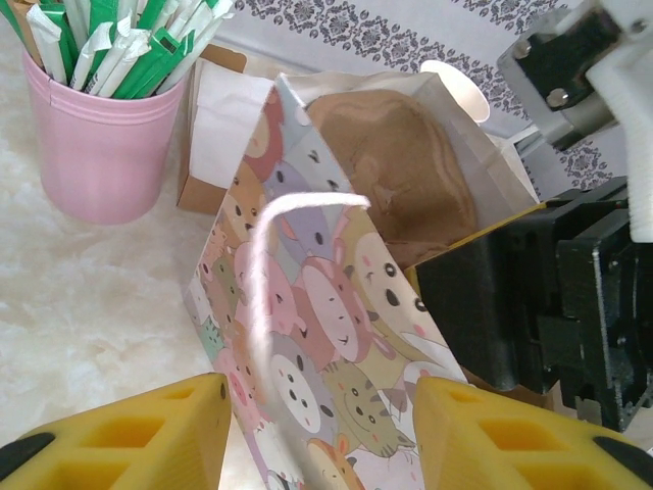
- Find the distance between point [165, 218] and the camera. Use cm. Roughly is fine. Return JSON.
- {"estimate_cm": 41}
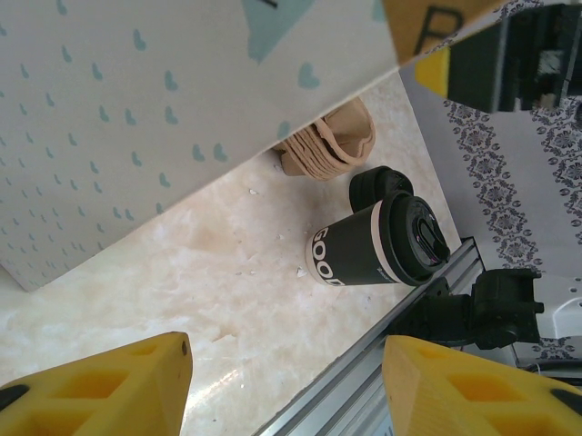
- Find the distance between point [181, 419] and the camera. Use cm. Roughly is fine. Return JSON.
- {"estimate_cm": 9}
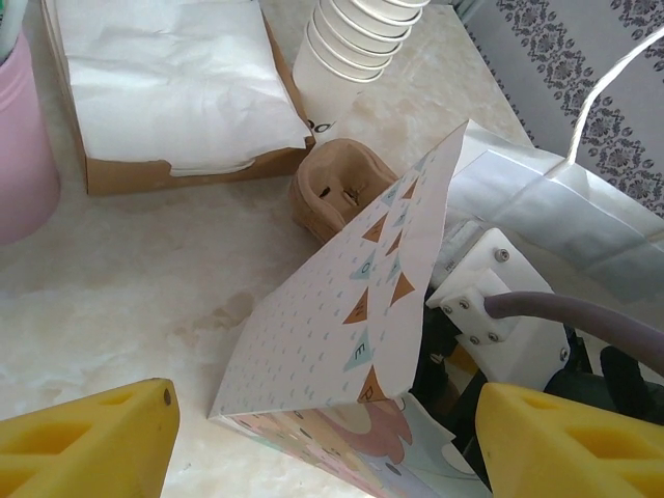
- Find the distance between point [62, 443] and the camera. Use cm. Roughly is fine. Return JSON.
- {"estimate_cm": 7}
